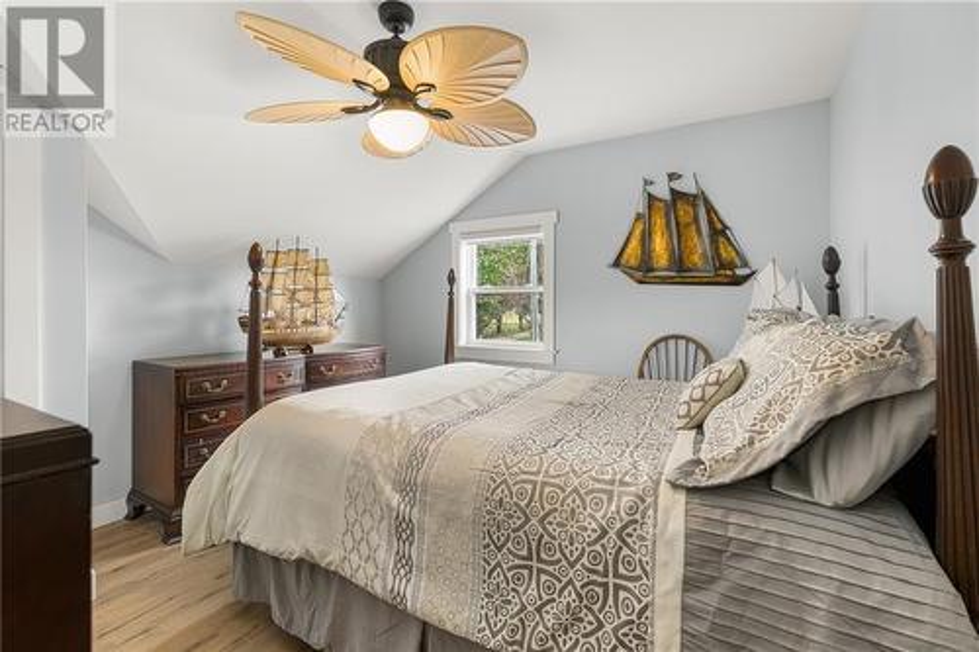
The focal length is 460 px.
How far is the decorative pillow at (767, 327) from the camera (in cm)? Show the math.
Edge pixels: (729, 354), (809, 312)
True span: about 37.7 cm
Apparent span = sqrt((809 - 729)^2 + (354 - 312)^2) = 90 px
Distance from the camera = focal length * true span / apparent span = 460 * 37.7 / 90 = 192.7 cm
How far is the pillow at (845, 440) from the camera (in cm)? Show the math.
Edge pixels: (798, 498), (933, 385)
True span: about 34.7 cm
Apparent span = sqrt((933 - 798)^2 + (498 - 385)^2) = 176 px
Distance from the camera = focal length * true span / apparent span = 460 * 34.7 / 176 = 90.7 cm
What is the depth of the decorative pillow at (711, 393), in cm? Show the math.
Edge pixels: (675, 425), (742, 360)
True span: about 28.2 cm
Apparent span = sqrt((742 - 675)^2 + (425 - 360)^2) = 93 px
Distance from the camera = focal length * true span / apparent span = 460 * 28.2 / 93 = 139.5 cm
